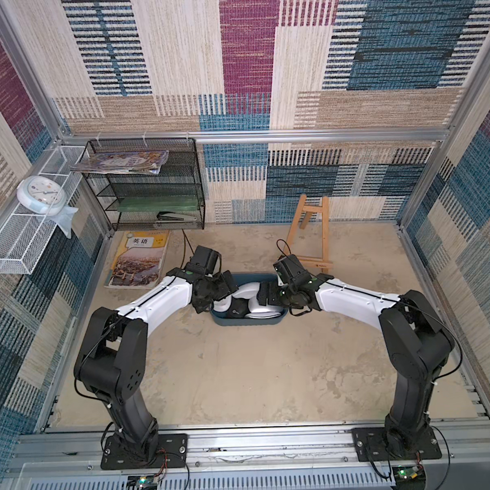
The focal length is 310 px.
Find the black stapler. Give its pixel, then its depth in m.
(163, 215), 1.120 m
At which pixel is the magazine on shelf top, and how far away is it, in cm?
(114, 162), 88.4 cm
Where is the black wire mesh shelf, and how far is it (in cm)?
(163, 199), 113.2 cm
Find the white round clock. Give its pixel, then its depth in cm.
(45, 195), 76.4 cm
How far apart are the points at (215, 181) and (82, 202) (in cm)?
47.6
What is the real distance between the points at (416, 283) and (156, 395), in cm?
90.1
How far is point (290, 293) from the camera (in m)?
0.790
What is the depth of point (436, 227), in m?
1.066
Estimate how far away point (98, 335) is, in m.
0.487
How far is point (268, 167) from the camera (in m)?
1.067
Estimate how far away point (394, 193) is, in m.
1.163
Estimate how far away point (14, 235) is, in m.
0.721
